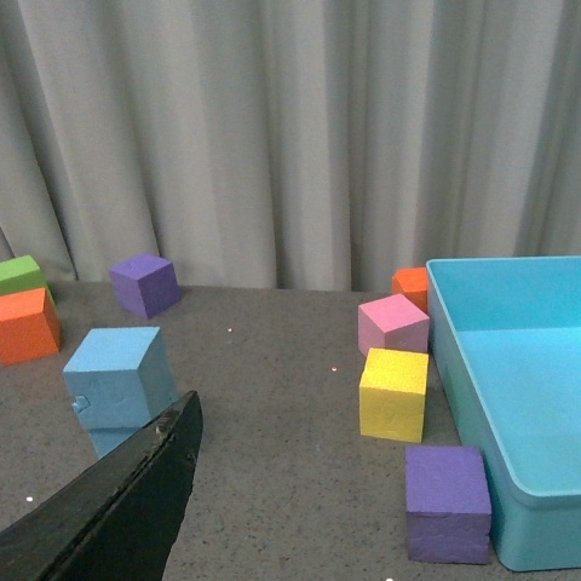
Looking down the gripper's axis, how far ahead of the tips is the yellow cube at 393,380? Tell me briefly. -> Approx. 267 mm.
Does the yellow cube at 393,380 appear on the left or right relative to the tool tip? Tell me briefly. -> Should be right.
